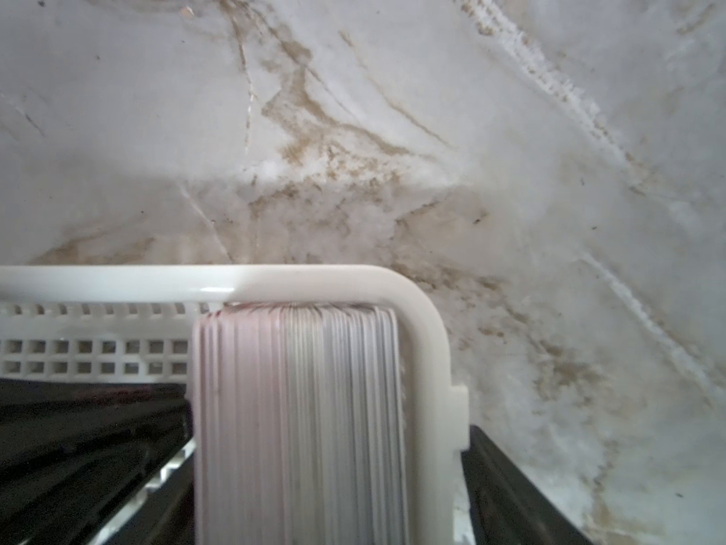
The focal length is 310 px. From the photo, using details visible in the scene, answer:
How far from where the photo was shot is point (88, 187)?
0.119m

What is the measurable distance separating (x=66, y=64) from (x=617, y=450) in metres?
0.259

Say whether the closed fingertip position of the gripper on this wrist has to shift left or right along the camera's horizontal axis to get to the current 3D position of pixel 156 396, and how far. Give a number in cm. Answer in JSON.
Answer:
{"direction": "left", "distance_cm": 6.4}

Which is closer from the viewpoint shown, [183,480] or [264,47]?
[183,480]

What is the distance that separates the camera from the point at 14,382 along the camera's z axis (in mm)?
80

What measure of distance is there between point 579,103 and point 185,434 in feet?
0.595

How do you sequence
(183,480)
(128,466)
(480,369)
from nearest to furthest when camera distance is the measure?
1. (183,480)
2. (128,466)
3. (480,369)

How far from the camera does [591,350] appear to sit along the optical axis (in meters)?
0.117

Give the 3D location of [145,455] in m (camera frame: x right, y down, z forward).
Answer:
(-0.067, 0.053, 0.091)

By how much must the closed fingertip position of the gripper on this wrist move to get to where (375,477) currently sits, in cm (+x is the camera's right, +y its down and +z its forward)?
(0.7, -1.3, -3.5)

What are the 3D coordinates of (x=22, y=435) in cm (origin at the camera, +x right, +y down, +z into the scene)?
(-8.2, 3.6, 6.9)

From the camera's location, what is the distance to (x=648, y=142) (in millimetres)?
120

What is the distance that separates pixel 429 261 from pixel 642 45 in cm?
11.1

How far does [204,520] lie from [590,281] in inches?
5.38

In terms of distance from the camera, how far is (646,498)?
0.115 m

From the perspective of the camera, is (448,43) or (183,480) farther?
(448,43)

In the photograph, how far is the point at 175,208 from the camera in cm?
11.9

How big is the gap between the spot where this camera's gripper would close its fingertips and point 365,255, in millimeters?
61

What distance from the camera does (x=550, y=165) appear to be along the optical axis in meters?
0.120

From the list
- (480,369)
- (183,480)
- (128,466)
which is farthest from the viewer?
(480,369)

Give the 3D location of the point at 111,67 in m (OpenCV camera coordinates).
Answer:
(-0.105, -0.079, 0.121)

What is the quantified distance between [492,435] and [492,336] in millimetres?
34

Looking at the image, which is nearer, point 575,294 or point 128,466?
point 128,466

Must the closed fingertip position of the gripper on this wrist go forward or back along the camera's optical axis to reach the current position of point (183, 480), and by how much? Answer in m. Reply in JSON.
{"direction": "back", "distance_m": 0.027}

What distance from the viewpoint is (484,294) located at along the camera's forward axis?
0.387 ft

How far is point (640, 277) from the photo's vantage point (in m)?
0.118

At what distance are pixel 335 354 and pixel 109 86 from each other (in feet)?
0.476
